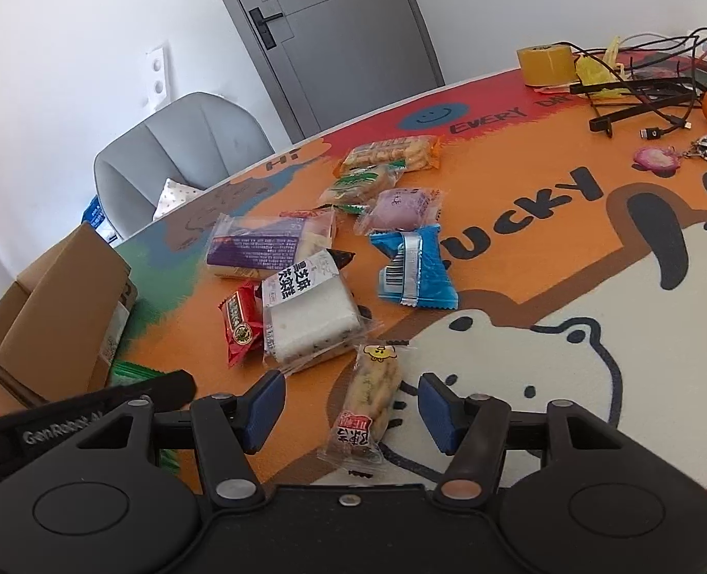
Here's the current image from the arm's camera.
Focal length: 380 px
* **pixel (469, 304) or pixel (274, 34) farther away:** Pixel (274, 34)
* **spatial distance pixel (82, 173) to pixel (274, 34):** 1.3 meters
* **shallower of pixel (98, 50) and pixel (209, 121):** Pixel (209, 121)
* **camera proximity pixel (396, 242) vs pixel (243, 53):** Pixel (396, 242)
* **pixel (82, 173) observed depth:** 1.7 meters
